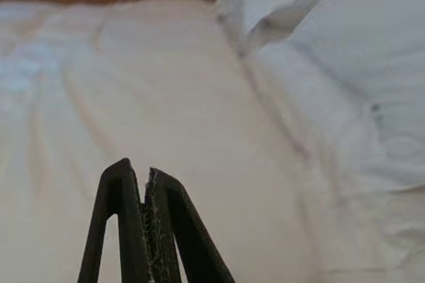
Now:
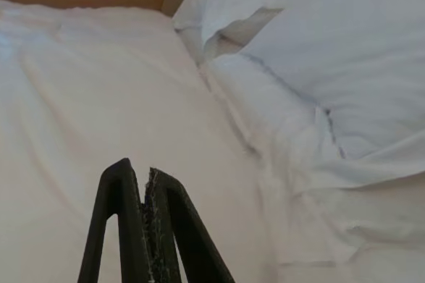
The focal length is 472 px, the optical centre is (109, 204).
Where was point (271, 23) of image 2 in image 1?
[317, 8]
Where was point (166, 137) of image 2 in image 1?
[208, 153]
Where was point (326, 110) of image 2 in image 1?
[374, 107]
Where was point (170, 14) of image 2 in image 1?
[212, 0]
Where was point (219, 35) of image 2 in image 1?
[263, 22]
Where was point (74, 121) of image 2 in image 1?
[119, 143]
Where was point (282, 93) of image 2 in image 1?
[329, 86]
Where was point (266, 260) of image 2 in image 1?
[311, 274]
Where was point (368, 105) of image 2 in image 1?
[417, 102]
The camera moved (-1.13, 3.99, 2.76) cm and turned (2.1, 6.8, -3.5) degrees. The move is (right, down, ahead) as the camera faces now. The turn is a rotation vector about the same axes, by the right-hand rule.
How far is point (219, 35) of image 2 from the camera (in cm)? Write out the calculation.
Match in image 1: (263, 22)
Lens distortion: small
Without the rotation = (263, 22) rotated by (-2.1, -6.8, 3.5) degrees = (211, 55)
Disparity in y = 55 - 35 = 20 px
Pixels from centre = 55 - 204 = -149 px
Depth = (focal length * move down - pixels from centre * move ahead) / disparity = (472 * 3.99 - (-149) * 2.76) / 20 = (1883.28 - (-411.24)) / 20 = 2294.52 / 20 = 114.7 cm
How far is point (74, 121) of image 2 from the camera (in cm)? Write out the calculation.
Match in image 1: (119, 143)
Lens distortion: small
Without the rotation = (119, 143) rotated by (-2.1, -6.8, 3.5) degrees = (66, 159)
Disparity in y = 159 - 121 = 38 px
Pixels from centre = 159 - 204 = -45 px
Depth = (focal length * move down - pixels from centre * move ahead) / disparity = (472 * 3.99 - (-45) * 2.76) / 38 = (1883.28 - (-124.2)) / 38 = 2007.48 / 38 = 52.8 cm
